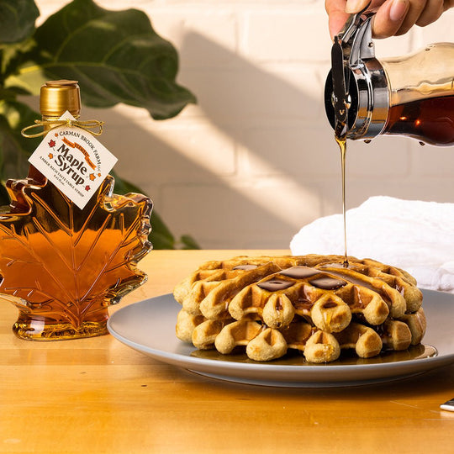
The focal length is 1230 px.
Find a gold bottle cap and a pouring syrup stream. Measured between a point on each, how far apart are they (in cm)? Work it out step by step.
Gold bottle cap: at (60, 98), depth: about 82.4 cm
Pouring syrup stream: at (343, 173), depth: about 84.2 cm
Difference in the image plane: about 19.7 cm
Depth difference = 84.2 - 82.4 = 1.8 cm
Distance = sqrt(difference in the image plane^2 + depth difference^2) = sqrt(19.7^2 + 1.8^2) = 19.8 cm
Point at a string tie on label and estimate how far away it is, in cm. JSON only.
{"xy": [59, 123], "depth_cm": 83.0}
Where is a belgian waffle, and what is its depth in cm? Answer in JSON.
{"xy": [300, 307], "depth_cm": 72.8}
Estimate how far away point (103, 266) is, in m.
0.855
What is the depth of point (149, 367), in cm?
75.6
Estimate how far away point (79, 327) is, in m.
0.848
